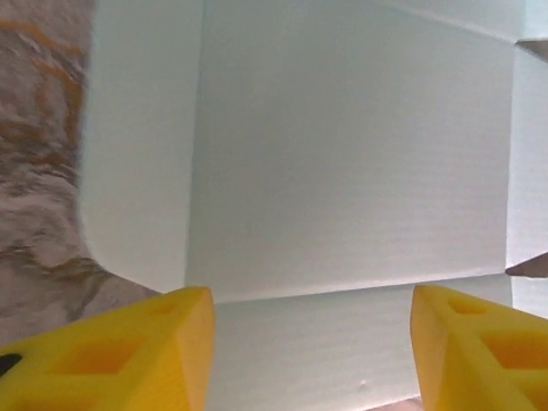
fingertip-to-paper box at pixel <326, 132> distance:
6.9 cm
